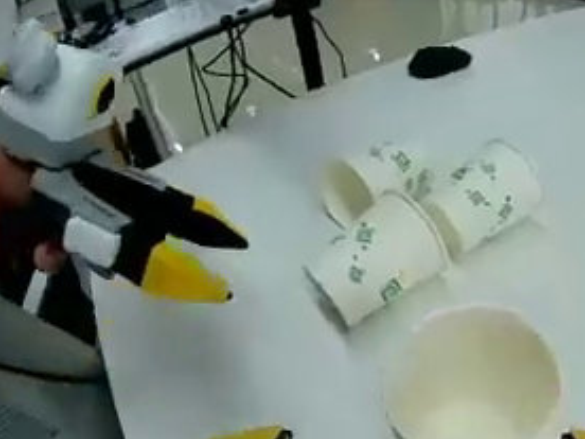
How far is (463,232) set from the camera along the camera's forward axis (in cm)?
30.7

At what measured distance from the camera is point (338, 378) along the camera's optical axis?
287mm

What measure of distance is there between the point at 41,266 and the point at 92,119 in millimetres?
95

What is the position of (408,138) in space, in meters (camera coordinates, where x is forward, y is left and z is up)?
(0.491, -0.130, 0.092)

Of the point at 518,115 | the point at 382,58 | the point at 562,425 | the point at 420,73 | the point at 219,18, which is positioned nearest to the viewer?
the point at 562,425

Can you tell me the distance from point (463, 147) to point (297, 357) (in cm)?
29.0

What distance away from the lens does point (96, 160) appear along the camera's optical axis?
0.29m

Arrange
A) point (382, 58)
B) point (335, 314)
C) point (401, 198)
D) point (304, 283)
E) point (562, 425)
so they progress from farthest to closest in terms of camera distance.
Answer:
1. point (382, 58)
2. point (304, 283)
3. point (335, 314)
4. point (401, 198)
5. point (562, 425)

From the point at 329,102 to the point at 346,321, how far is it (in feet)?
1.28

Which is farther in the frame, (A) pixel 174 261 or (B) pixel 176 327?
(B) pixel 176 327

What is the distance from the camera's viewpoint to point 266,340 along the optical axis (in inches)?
12.94

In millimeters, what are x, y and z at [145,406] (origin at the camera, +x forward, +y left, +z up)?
(310, 121, -138)

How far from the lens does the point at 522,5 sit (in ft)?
10.19

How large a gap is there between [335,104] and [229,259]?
294mm

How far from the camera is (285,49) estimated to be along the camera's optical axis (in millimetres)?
3157

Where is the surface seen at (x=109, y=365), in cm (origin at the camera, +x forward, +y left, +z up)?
(35.0, 16.5, -12.1)

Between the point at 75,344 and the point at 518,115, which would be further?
the point at 518,115

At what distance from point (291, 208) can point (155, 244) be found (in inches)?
8.54

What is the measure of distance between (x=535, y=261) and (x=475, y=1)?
3.88 meters

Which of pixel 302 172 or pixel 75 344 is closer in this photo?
pixel 75 344

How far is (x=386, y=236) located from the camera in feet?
0.96

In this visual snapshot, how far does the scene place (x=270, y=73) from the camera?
9.265ft

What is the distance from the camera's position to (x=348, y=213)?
40.8 centimetres
